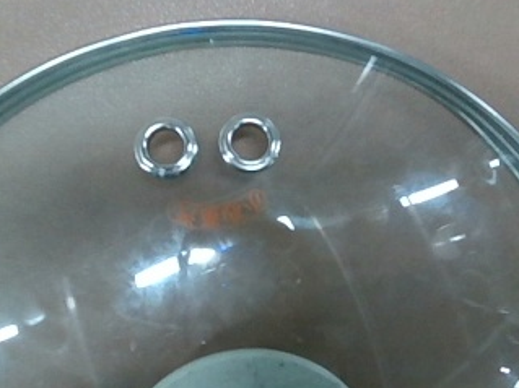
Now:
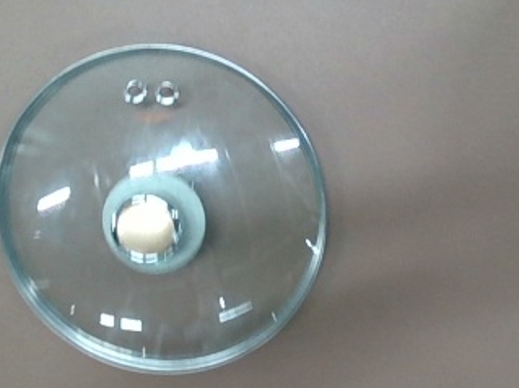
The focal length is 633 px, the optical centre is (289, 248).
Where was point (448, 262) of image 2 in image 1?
out of view
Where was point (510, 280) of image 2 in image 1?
out of view
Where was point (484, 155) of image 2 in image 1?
out of view
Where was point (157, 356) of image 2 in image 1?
out of view
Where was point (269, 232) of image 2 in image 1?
out of view
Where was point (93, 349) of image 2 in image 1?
out of view
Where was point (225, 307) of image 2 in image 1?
out of view
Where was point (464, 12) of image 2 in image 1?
out of view
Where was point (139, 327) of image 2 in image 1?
out of view
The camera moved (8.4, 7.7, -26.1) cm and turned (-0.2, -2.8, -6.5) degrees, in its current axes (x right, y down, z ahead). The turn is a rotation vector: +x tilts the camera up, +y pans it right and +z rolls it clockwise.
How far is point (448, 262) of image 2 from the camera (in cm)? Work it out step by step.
Match in image 1: out of view, so can't triangulate
Depth ≈ 47.5 cm
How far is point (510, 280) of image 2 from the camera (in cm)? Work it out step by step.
Match in image 1: out of view, so can't triangulate
Depth ≈ 48.0 cm
